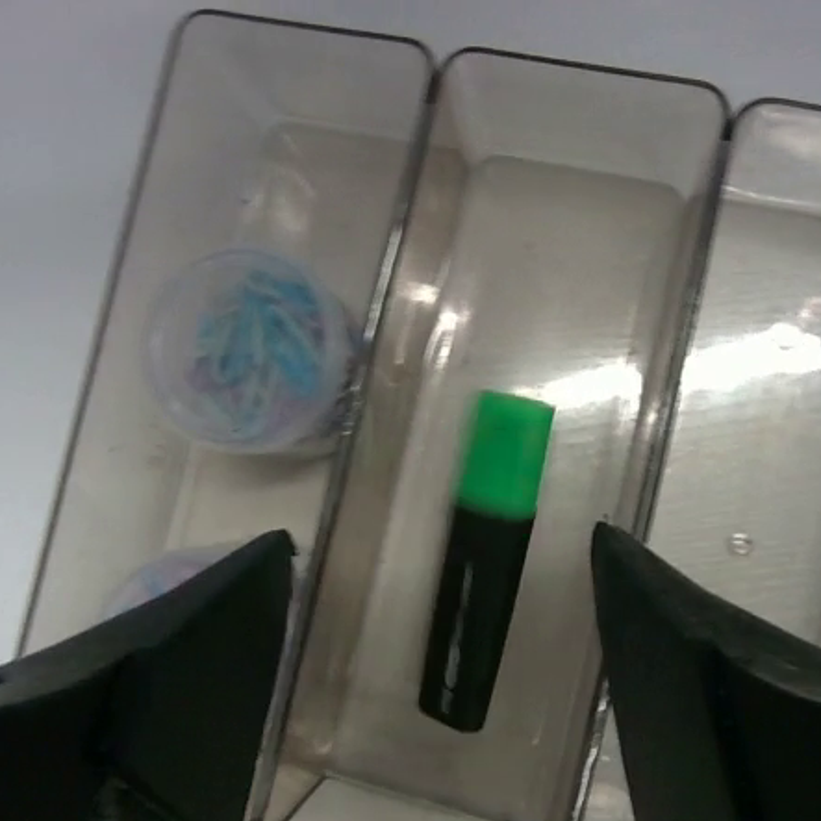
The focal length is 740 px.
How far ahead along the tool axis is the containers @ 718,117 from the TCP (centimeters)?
10.8 centimeters

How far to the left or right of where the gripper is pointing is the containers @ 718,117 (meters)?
0.072 meters right

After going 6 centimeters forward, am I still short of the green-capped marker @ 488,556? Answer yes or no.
no

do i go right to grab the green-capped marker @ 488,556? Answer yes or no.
yes

